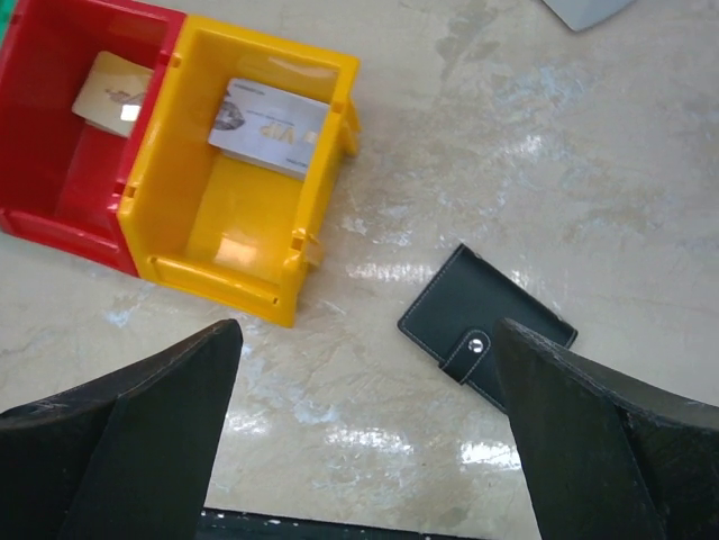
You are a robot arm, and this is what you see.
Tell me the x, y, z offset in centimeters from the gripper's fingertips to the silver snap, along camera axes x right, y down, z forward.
(7.6, 3.0, 15.8)
